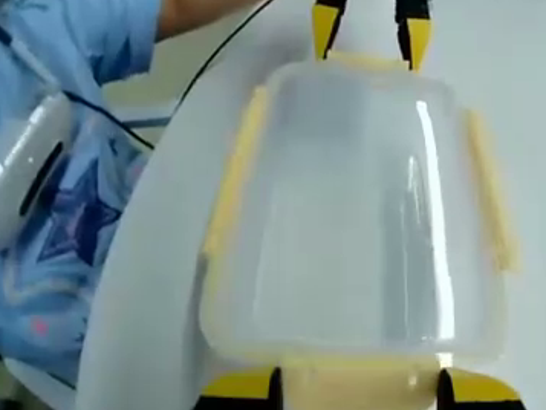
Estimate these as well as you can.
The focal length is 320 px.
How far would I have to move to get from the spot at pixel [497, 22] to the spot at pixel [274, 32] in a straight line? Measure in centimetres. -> 47.0 cm
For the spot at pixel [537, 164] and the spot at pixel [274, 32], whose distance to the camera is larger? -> the spot at pixel [274, 32]
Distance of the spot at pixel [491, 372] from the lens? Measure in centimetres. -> 15.7 cm
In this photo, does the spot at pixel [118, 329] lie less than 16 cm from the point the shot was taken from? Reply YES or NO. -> NO
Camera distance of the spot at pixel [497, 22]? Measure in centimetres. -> 47.2 cm
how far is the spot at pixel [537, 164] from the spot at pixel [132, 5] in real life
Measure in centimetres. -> 51.0 cm
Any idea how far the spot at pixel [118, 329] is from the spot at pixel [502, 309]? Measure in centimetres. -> 28.1 cm
